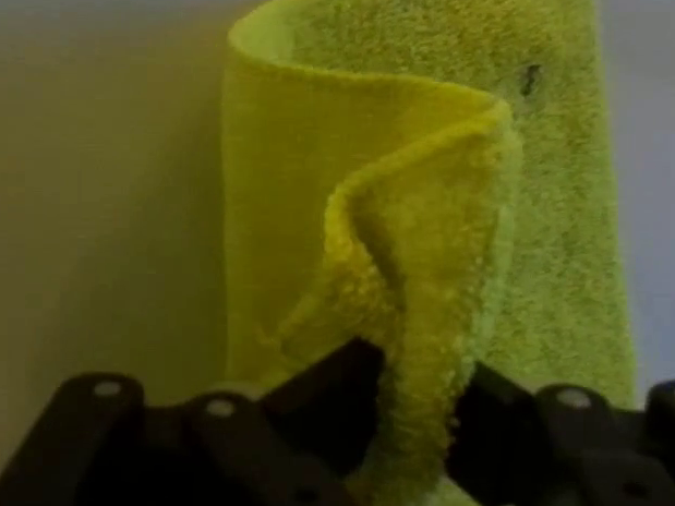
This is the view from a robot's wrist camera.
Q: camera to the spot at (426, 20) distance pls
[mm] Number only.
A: 215
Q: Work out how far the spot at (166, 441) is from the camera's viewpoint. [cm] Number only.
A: 12.1
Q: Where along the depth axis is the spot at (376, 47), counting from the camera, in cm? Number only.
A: 20.8
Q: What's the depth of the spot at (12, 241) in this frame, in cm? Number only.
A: 18.0
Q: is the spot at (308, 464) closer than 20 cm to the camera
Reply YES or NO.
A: YES
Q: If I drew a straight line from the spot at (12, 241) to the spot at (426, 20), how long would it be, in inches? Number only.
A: 4.7
